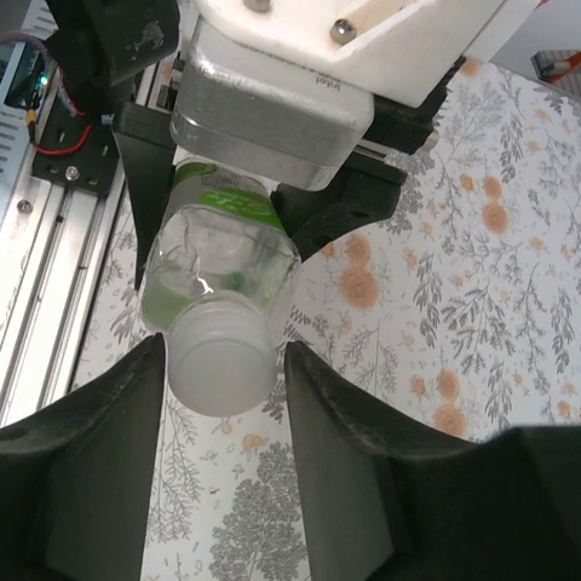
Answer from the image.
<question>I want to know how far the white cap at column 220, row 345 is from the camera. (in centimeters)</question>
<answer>about 13.9 centimeters</answer>
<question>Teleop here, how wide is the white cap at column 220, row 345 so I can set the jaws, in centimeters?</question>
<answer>about 3.2 centimeters</answer>
